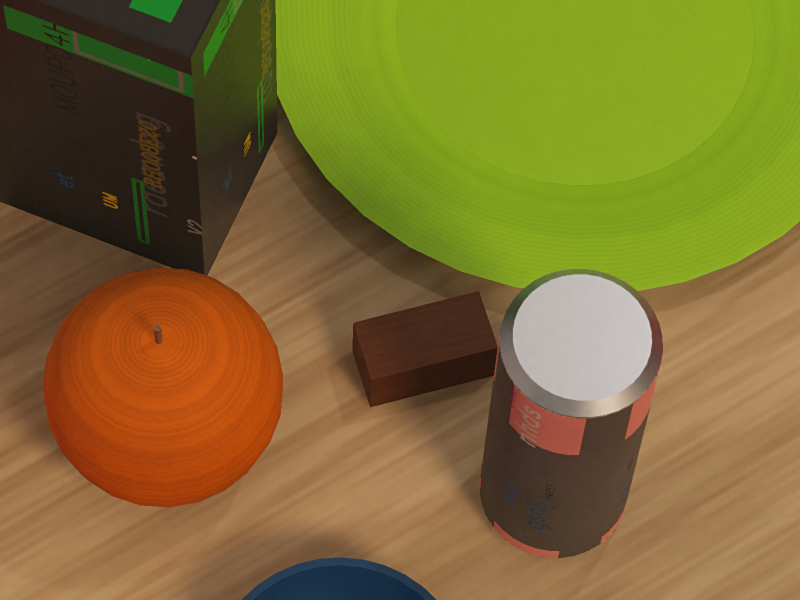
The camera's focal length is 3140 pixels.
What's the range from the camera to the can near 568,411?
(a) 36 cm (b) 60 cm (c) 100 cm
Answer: (c)
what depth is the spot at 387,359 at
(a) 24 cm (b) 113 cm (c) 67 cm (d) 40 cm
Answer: (b)
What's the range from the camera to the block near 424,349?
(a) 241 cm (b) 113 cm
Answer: (b)
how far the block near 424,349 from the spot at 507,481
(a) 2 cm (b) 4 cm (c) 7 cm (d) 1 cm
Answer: (c)
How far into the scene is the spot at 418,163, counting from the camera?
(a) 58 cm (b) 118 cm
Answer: (b)
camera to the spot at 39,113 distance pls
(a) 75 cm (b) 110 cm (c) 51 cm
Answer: (b)
